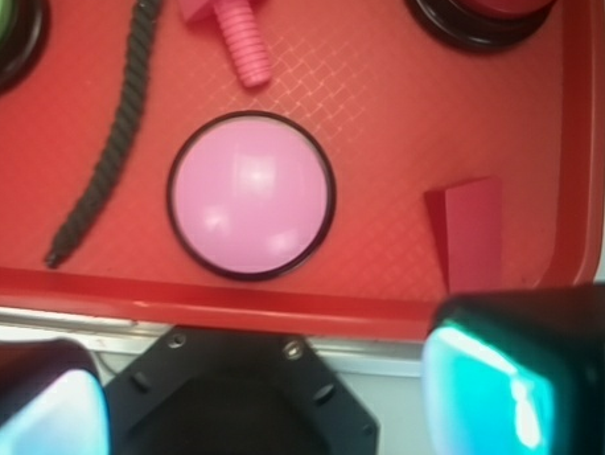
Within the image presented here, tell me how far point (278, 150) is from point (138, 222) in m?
0.087

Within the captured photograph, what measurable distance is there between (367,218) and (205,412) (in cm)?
12.6

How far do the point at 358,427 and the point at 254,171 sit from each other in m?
0.145

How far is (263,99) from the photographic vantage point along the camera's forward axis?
0.757 feet

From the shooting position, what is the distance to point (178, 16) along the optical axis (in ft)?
0.735

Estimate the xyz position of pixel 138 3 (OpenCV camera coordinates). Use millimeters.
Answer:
(-86, -117, 214)

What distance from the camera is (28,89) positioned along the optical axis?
220mm

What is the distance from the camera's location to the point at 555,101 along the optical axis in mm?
248

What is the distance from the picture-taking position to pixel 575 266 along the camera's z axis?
240 millimetres

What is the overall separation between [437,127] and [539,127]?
60mm

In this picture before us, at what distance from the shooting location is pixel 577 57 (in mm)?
240

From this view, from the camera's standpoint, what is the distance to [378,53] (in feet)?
0.775

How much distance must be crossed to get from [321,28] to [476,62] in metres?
0.089

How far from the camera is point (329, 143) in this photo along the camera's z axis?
23.5 cm

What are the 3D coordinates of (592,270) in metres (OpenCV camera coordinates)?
(0.157, 0.023, 0.238)

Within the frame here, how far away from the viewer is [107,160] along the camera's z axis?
0.218 meters

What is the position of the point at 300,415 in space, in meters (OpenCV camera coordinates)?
(-0.001, 0.095, 0.222)

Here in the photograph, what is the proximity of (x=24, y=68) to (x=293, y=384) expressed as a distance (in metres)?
0.221
